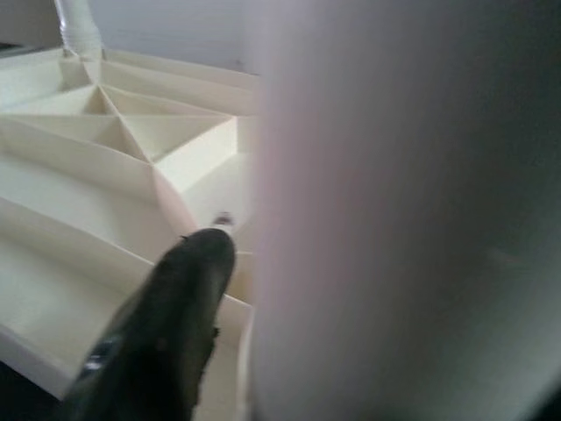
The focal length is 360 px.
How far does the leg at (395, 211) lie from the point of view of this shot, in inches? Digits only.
2.0
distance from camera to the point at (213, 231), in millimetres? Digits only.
98
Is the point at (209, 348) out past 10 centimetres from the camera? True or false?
false
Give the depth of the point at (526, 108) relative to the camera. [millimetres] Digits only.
41
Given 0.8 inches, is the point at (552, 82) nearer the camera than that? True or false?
false
